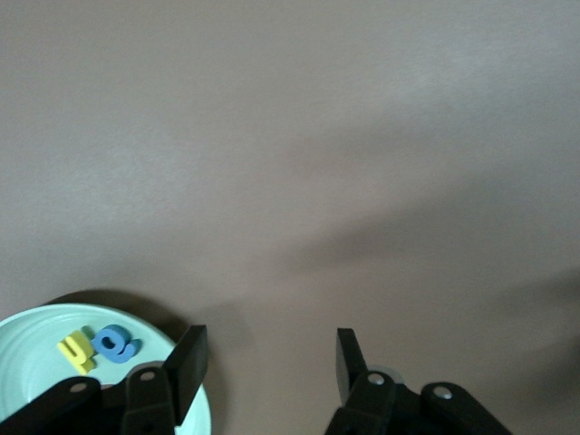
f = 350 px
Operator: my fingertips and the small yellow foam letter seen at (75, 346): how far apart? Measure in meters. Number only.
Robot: 0.196
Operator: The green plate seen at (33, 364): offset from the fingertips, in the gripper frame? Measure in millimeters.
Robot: left 205, down 67 and forward 118
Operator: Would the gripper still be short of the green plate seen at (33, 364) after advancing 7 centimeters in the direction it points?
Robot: yes
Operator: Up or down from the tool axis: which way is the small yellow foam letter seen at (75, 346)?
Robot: down
